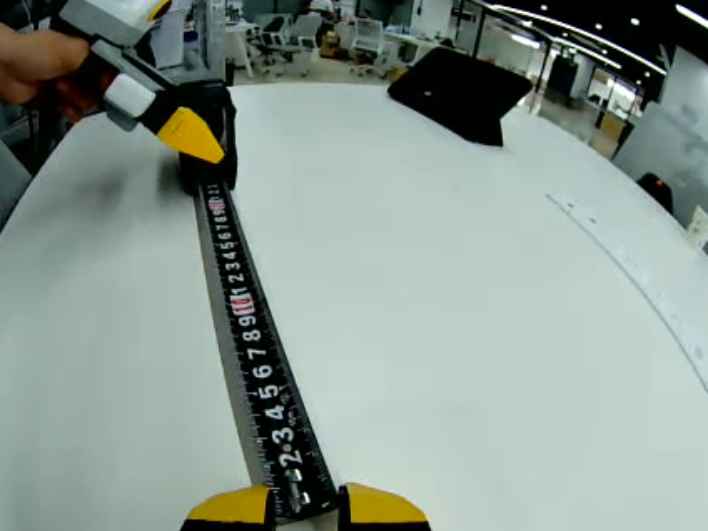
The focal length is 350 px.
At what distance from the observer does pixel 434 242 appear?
253mm

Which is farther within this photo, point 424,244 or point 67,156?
point 67,156

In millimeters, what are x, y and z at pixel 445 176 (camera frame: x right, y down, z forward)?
(93, -92, 346)

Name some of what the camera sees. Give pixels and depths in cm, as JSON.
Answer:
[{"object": "case", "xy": [226, 169], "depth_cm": 25.4}, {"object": "blade", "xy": [252, 338], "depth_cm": 15.1}]

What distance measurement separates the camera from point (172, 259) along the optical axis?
0.199 metres

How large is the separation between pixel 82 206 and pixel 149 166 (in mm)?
81

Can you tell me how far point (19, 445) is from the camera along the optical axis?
91 mm

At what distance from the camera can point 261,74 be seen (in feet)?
12.135

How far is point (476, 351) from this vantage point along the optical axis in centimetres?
18.5

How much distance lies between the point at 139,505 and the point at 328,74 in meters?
4.515

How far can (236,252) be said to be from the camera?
19.7 centimetres

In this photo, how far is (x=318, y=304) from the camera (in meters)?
0.190

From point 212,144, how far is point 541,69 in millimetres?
6006

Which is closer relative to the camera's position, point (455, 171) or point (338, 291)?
point (338, 291)

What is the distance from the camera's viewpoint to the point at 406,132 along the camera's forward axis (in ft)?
1.411

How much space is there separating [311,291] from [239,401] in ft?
0.259

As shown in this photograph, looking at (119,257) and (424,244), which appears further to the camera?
(424,244)

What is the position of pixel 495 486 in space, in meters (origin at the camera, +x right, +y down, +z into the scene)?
(0.068, 0.096, 0.128)
